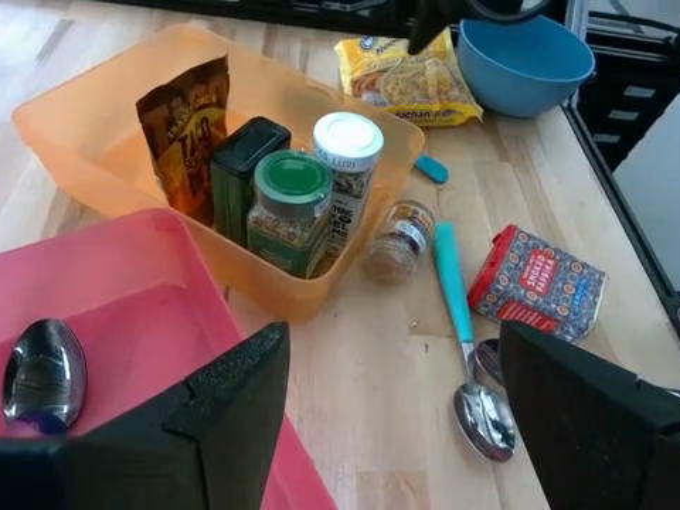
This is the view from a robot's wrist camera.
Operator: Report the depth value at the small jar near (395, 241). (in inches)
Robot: 13.3 inches.
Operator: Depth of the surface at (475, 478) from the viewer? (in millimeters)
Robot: 280 millimeters.
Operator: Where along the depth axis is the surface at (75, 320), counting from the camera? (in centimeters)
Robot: 30.8 centimeters.
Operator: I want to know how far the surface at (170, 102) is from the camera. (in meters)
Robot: 0.282 meters.
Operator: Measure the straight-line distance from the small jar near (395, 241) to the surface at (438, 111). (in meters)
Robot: 0.195 meters.
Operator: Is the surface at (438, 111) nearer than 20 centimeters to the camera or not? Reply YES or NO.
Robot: NO.
